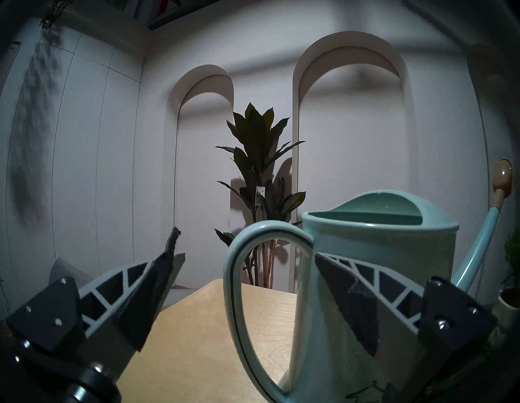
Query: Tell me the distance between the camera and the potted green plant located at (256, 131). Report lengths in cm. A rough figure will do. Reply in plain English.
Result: The potted green plant located at (256, 131) sits about 118 centimeters away.
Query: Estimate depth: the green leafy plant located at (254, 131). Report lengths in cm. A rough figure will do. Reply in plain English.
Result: Depth: 118 centimeters.
